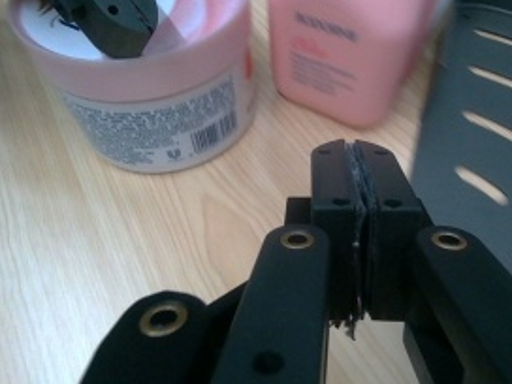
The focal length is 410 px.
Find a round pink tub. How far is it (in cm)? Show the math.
Location: (136, 93)
Edges: (61, 96), (249, 6)
Span in pixels = sqrt((249 - 61)^2 + (96 - 6)^2) = 208 px
Actual span: about 8.3 cm
Depth = focal length * actual span / span in pixels = 410 * 8.3 / 208 = 16.4 cm
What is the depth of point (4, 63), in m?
0.242
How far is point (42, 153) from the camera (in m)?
0.203
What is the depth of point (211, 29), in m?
0.156
